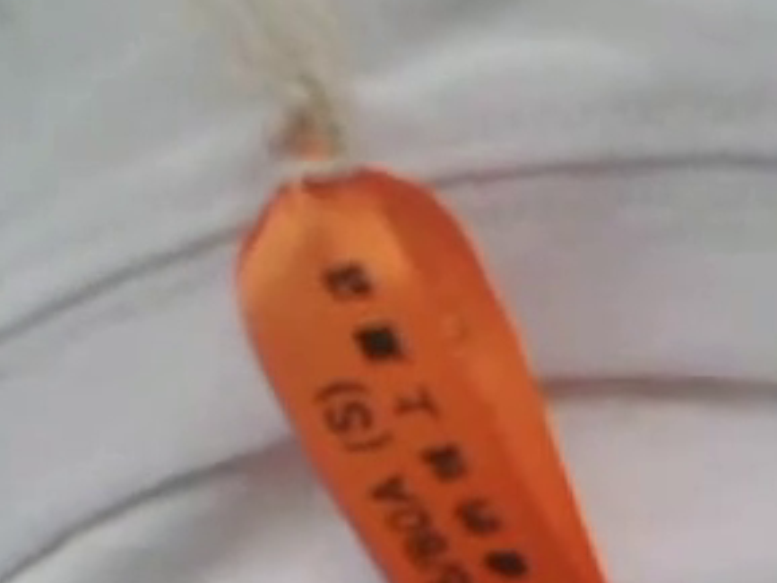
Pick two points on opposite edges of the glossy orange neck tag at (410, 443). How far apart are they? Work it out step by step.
Actual span ≈ 1.8 cm
Edge pixels: (327, 485), (534, 381)
Span in the image = sqrt((534 - 327)^2 + (485 - 381)^2) = 232 px
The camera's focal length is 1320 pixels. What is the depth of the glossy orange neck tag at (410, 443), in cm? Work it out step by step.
Depth = focal length * actual span / span in the image = 1320 * 1.8 / 232 = 10.2 cm
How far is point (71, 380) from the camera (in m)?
0.110
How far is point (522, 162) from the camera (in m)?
0.103
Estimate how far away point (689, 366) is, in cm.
10.6
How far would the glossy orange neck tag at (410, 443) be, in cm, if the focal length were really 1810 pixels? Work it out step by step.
Depth = focal length * actual span / span in the image = 1810 * 1.8 / 232 = 14.0 cm
